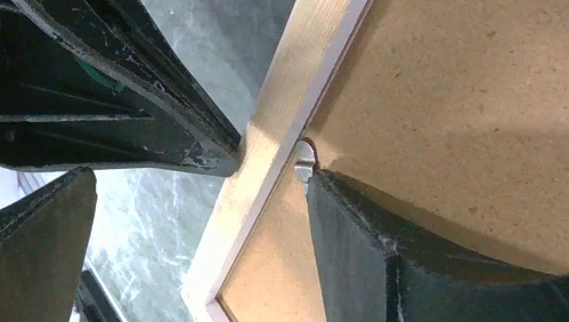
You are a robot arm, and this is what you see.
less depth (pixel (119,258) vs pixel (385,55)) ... Pixel (385,55).
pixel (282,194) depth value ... 17.2 cm.
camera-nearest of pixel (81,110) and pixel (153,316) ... Pixel (81,110).
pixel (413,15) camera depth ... 11.7 cm.
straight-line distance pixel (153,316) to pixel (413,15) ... 29.3 cm.
